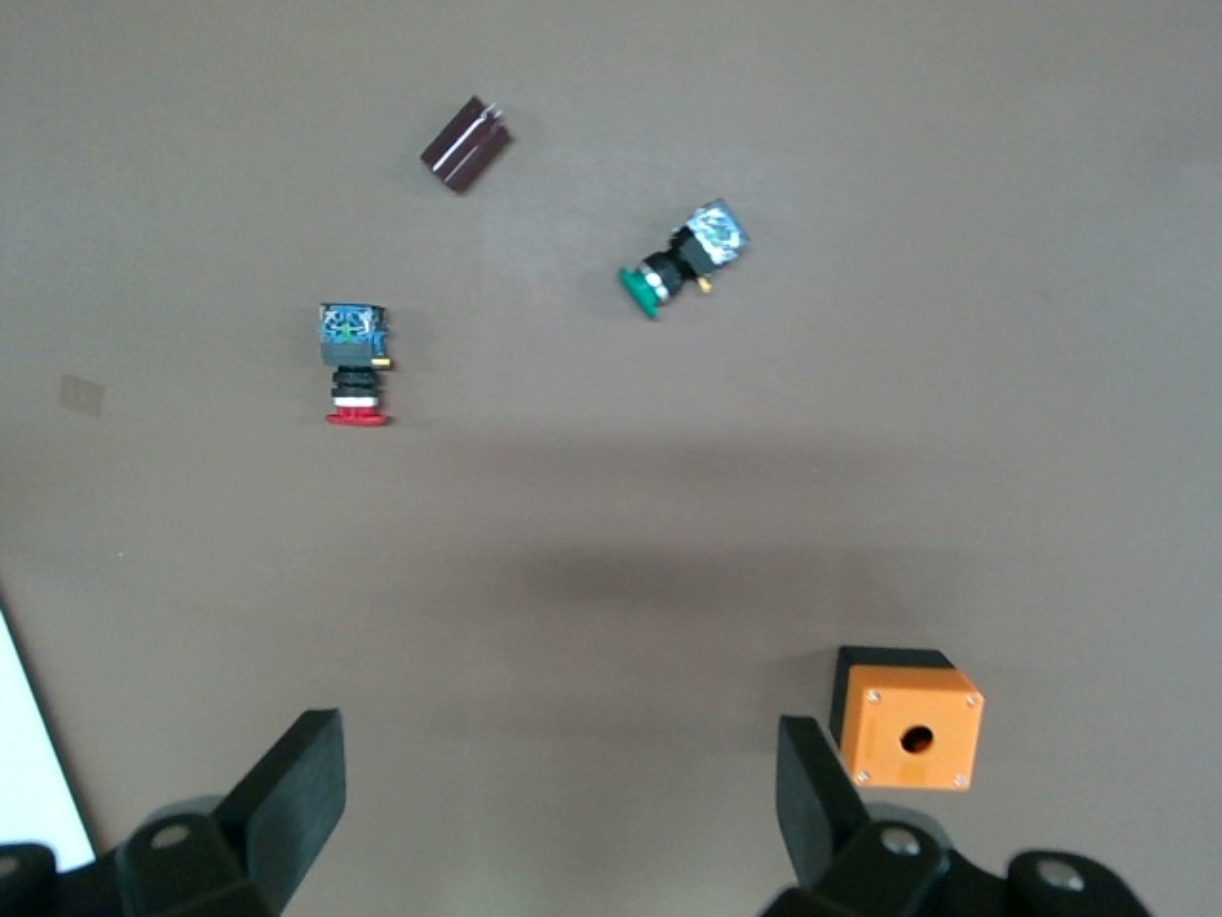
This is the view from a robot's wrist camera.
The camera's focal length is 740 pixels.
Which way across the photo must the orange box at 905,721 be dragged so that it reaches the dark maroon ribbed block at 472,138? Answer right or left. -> Left.
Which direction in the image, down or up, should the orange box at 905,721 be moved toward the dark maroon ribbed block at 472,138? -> Up.
